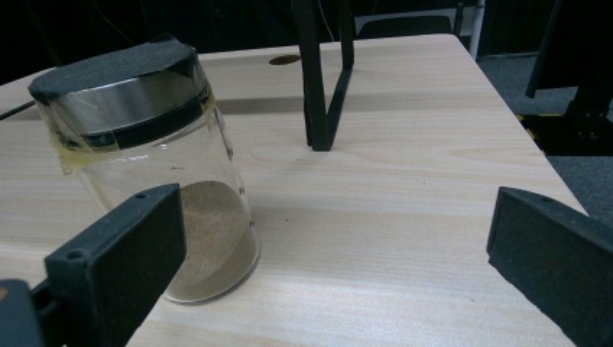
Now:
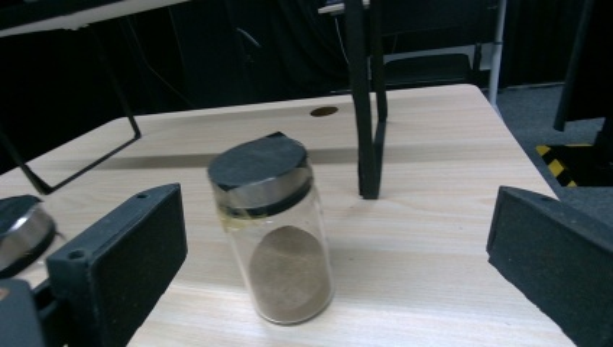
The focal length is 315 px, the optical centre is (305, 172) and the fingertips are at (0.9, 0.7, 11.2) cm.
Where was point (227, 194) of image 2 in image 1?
[51, 110]
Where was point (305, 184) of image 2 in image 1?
[189, 103]
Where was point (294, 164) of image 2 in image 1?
[164, 66]
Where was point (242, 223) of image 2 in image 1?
[83, 158]
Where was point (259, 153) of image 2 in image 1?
[124, 58]
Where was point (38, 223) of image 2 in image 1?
out of view
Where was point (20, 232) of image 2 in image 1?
out of view
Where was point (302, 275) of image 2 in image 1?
[212, 239]
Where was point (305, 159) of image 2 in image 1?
[190, 65]
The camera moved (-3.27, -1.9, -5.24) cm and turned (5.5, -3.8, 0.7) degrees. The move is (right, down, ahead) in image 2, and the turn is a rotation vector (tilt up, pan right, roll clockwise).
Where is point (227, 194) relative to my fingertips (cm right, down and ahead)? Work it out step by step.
Same point in image 1: (51, 110)
Lens distortion: small
Corrected for the turn = (51, 110) rotated by (-5.5, 3.8, -0.7) degrees = (86, 146)
Parallax in x = 86 - 227 = -141 px
Pixels from centre = 86 - 305 = -219 px
Depth = (focal length * move right - pixels from centre * move ahead) / parallax = (315 * (-3.27) - (-219) * (-5.24)) / (-141) = (-1030.05 - 1147.56) / (-141) = -2177.61 / (-141) = 15.4 cm
Right of the camera = (x - centre x) * depth / focal length = (227 - 305) * 15.4 / 315 = -3.8 cm
Down from the camera = (y - centre y) * depth / focal length = (194 - 172) * 15.4 / 315 = 1.1 cm
Offset = (right, down, depth) - fingertips = (-3.8, 1.1, 15.4) - (0.9, 0.7, 11.2) = (-4.7, 0.4, 4.2) cm
If I closed now, would that point be between the fingertips? no
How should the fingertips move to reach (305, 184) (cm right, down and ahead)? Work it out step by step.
Same point in image 1: (189, 103)
Lens distortion: small
Corrected for the turn = (189, 103) rotated by (-5.5, 3.8, -0.7) degrees = (213, 137)
Parallax in x = 213 - 305 = -92 px
Pixels from centre = 213 - 305 = -92 px
Depth = (focal length * move right - pixels from centre * move ahead) / parallax = (315 * (-3.27) - (-92) * (-5.24)) / (-92) = (-1030.05 - 482.08) / (-92) = -1512.13 / (-92) = 16.4 cm
Right of the camera = (x - centre x) * depth / focal length = (305 - 305) * 16.4 / 315 = 0.0 cm
Down from the camera = (y - centre y) * depth / focal length = (184 - 172) * 16.4 / 315 = 0.6 cm
Offset = (right, down, depth) - fingertips = (0.0, 0.6, 16.4) - (0.9, 0.7, 11.2) = (-0.9, -0.1, 5.2) cm
If I closed now, would that point be between the fingertips? no
